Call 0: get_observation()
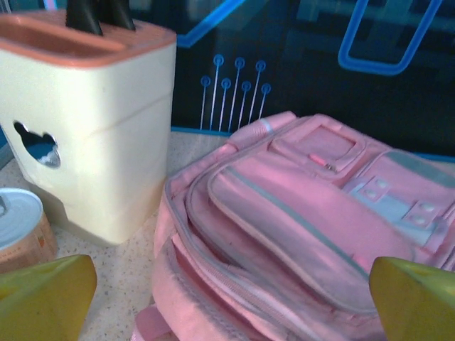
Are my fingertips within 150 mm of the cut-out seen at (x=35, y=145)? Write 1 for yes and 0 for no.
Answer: 0
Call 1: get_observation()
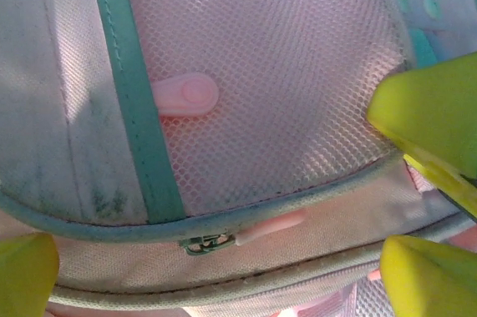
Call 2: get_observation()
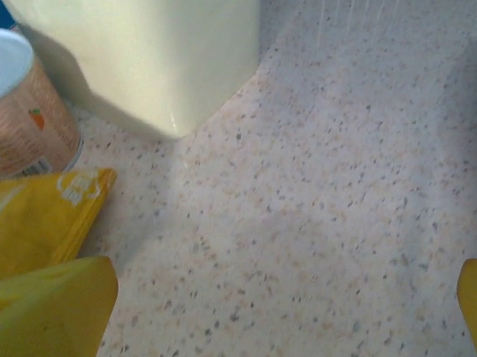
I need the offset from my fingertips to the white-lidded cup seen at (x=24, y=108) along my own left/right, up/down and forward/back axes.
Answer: left by 129 mm, up by 16 mm, forward by 89 mm
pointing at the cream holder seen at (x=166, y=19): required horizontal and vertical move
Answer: left by 58 mm, up by 54 mm
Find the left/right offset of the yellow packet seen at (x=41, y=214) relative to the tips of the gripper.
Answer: left by 104 mm
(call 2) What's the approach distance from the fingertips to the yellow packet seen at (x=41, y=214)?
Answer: around 49 mm
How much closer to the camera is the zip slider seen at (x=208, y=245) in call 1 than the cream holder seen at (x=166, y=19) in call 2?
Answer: 66 mm
